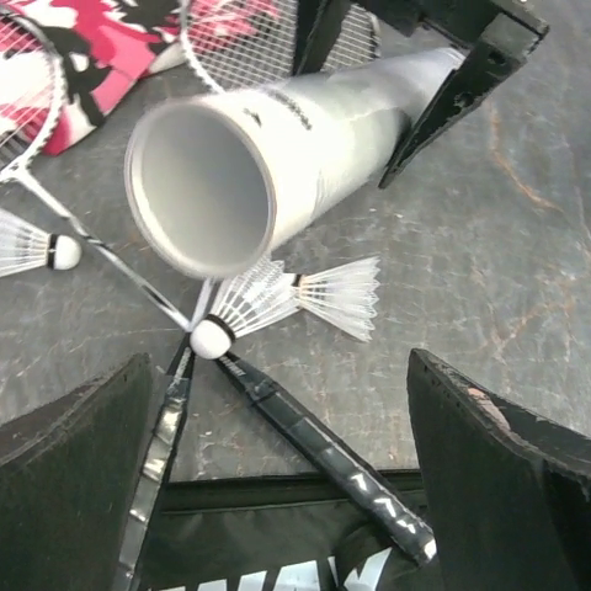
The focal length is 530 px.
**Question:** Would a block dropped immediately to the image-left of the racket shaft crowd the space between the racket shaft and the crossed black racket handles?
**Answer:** no

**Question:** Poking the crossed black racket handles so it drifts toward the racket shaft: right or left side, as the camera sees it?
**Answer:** right

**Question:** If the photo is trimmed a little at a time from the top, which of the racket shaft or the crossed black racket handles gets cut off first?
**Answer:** the racket shaft

